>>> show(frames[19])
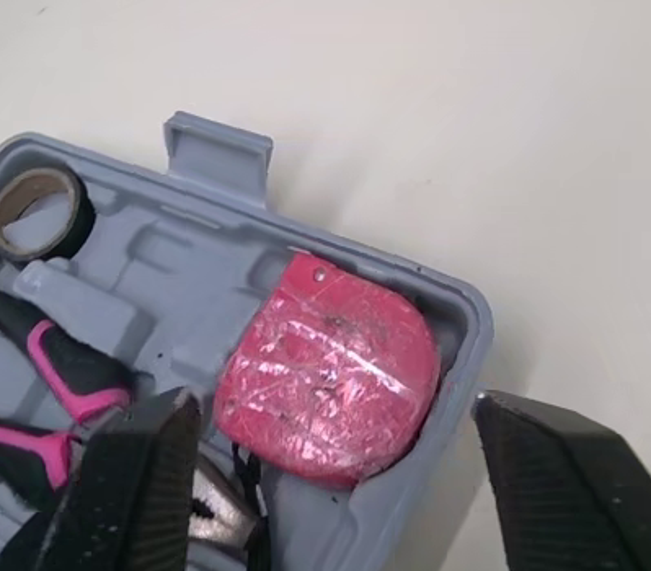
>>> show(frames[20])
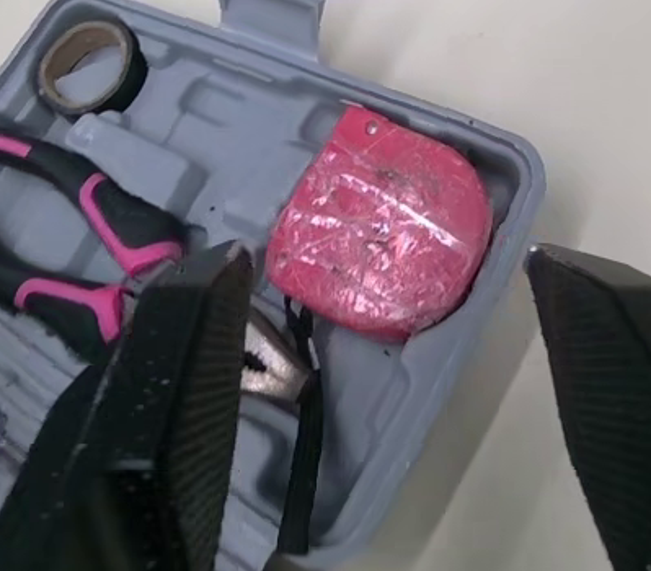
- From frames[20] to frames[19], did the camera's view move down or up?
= up
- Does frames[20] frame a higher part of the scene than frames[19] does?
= no
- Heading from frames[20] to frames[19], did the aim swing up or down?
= up
